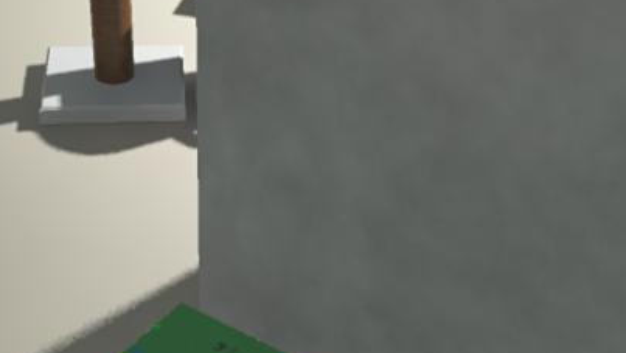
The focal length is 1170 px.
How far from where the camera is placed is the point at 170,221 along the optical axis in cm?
74.7

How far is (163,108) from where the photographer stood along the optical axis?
2.723ft

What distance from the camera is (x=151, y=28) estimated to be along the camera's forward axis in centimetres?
94.9

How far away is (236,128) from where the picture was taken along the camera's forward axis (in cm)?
57.8

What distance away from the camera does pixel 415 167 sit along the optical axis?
51.6 centimetres

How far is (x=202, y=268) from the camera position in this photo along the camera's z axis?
0.647m

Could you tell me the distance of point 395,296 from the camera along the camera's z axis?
562 millimetres

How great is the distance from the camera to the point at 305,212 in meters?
0.575
